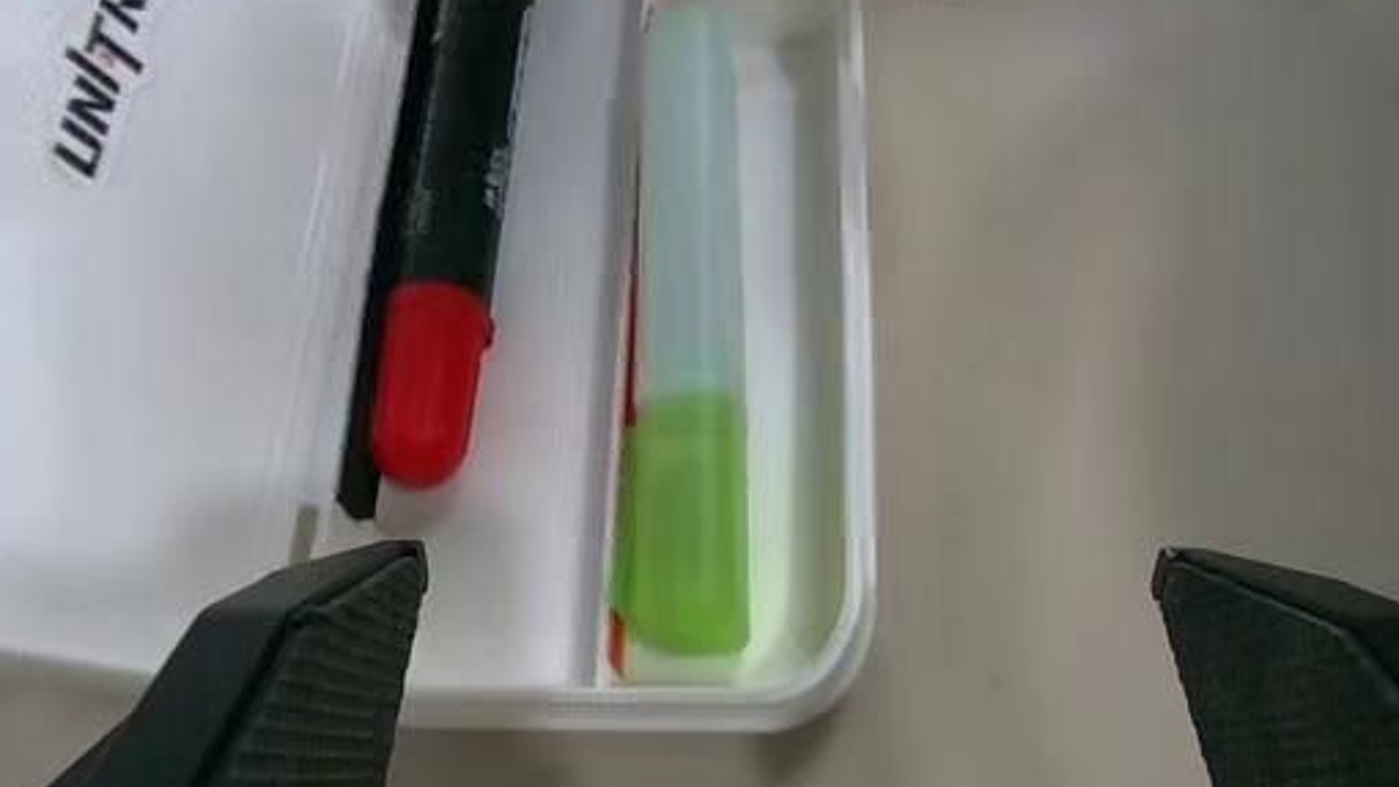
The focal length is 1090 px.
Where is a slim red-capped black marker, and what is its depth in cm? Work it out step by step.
Location: (453, 218)
Endpoints: (410, 186), (502, 197)
Size in the image = √((502 - 410)² + (197 - 186)²) = 93 px
Physical size ≈ 1.4 cm
Distance = focal length × physical size / size in the image = 1090 × 1.4 / 93 = 16.4 cm
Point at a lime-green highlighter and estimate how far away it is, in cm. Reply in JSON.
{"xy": [684, 459], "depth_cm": 15.9}
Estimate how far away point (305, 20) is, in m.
0.179
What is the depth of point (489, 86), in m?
0.177
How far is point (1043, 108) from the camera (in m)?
0.197
